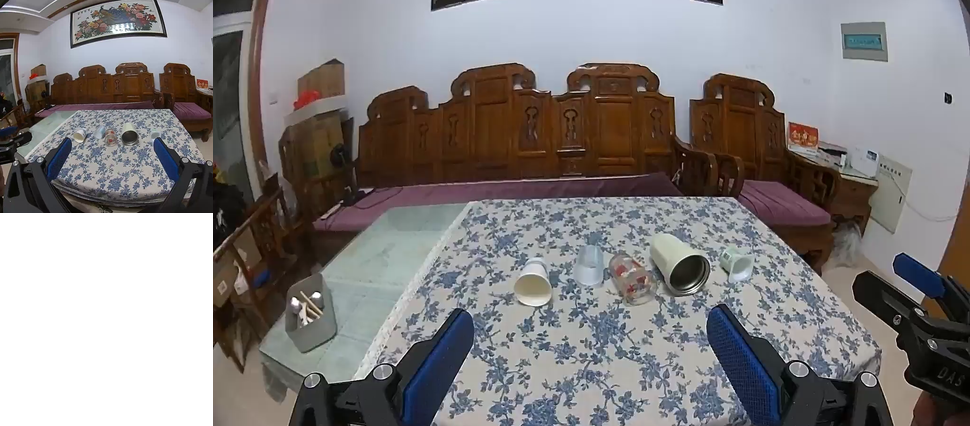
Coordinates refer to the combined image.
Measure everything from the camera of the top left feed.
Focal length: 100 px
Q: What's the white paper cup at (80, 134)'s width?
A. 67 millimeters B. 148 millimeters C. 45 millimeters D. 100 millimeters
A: A
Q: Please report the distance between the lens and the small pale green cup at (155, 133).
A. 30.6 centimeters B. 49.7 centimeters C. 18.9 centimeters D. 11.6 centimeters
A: B
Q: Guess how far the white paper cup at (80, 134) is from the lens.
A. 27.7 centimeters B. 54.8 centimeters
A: B
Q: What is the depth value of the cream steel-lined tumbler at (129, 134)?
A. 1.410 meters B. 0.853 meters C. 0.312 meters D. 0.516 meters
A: D
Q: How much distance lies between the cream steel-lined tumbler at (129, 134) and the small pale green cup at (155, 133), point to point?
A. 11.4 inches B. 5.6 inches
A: B
